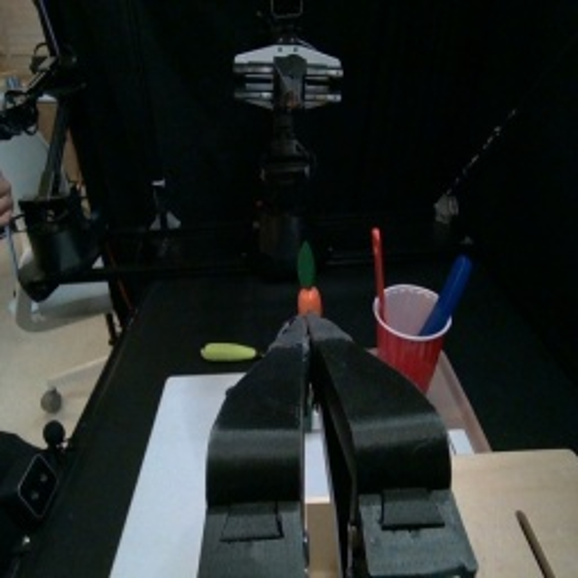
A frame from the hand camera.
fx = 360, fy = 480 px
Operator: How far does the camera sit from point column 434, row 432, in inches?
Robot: 2.9
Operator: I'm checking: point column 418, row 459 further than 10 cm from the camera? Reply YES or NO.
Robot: NO
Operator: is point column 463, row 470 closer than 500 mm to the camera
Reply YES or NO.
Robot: YES
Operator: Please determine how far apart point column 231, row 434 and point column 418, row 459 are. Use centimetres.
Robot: 3.8
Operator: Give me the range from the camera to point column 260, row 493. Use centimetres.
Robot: 7.1
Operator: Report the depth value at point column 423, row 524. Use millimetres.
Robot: 68
